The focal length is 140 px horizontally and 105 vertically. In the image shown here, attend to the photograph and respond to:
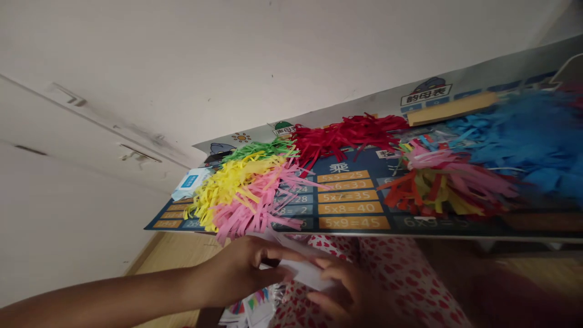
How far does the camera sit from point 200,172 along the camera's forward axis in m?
0.625

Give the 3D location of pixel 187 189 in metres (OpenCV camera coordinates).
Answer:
(-0.420, 0.134, 0.562)

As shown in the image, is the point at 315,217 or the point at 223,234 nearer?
the point at 315,217

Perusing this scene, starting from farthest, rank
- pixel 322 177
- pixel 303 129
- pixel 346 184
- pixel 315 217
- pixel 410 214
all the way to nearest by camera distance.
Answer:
pixel 303 129
pixel 322 177
pixel 346 184
pixel 315 217
pixel 410 214

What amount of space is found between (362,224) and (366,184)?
0.406 ft

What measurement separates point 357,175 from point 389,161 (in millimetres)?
95

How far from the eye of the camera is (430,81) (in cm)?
41.4

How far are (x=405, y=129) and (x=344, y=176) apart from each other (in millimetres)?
283

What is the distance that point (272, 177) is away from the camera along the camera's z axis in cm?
45.9

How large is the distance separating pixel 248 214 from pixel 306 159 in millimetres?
286

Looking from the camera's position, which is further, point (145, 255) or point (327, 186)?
point (145, 255)

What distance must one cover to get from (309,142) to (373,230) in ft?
1.215

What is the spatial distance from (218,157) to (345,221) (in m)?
0.803

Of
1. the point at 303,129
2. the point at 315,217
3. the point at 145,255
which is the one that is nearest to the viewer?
the point at 315,217

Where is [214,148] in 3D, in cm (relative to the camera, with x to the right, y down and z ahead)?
(-44.1, -11.0, 78.3)

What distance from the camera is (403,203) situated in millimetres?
295

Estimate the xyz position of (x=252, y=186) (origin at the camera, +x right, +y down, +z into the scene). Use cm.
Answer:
(-13.2, 9.3, 44.4)

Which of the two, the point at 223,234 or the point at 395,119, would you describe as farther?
the point at 395,119

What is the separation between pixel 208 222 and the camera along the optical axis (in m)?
0.429

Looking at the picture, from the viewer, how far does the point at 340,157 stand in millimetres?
451

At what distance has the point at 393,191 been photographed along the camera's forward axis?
308 millimetres

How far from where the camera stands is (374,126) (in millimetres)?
482

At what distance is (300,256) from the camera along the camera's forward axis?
0.199 m
